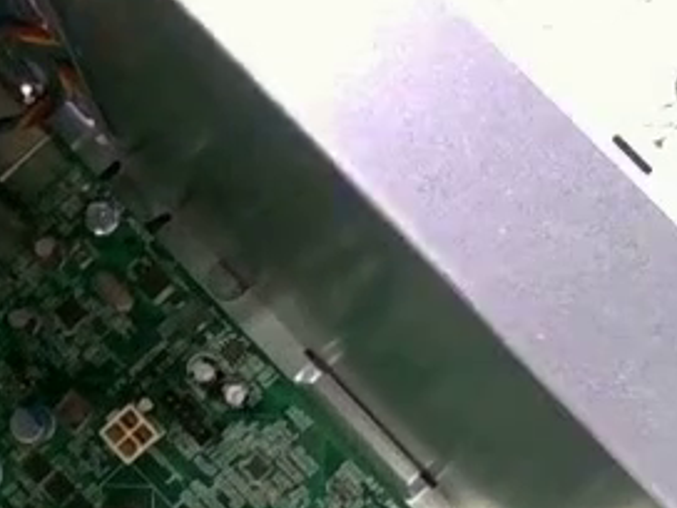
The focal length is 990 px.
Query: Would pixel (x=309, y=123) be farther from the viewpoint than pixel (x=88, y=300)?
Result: No.
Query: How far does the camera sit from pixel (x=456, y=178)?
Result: 9.3 cm.
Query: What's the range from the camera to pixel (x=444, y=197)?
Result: 9.3 cm.
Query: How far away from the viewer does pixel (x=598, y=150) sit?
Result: 9.4 cm.
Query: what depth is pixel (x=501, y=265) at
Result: 9.2 cm.
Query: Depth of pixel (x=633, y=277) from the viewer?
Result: 9.3 cm.
